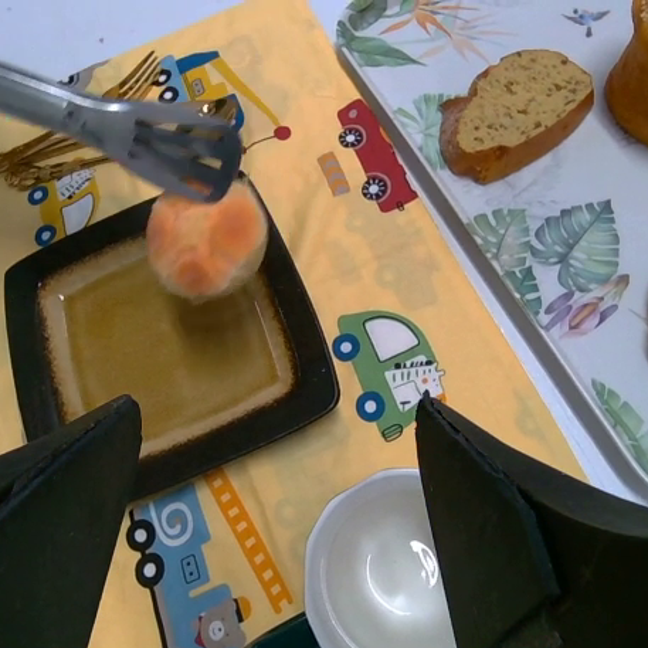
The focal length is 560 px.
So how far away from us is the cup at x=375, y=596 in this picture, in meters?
0.226 m
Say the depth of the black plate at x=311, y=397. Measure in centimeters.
33.2 cm
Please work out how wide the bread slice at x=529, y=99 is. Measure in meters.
0.073 m
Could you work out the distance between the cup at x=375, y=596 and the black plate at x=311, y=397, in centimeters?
13.1 cm
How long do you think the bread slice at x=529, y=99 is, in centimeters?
10.9 cm
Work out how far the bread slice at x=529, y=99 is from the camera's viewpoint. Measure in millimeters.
375 mm
